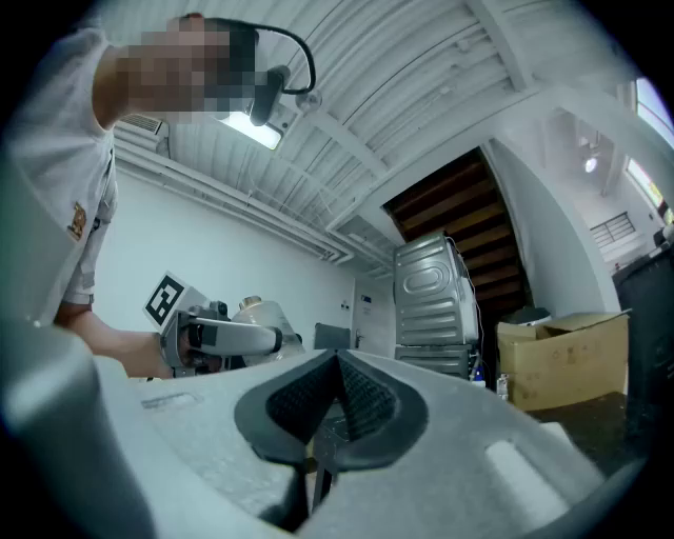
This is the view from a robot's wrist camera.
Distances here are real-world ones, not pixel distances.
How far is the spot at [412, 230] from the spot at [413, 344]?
About 1.46 m, straight-line.
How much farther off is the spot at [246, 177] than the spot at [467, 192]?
Estimated 0.42 m.
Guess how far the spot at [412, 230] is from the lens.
About 1.92 m from the camera.
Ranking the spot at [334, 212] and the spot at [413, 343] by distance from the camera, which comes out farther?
That would be the spot at [334, 212].
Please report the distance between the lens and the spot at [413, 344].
Around 0.98 m.
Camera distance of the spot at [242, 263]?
It's roughly 1.94 m from the lens.
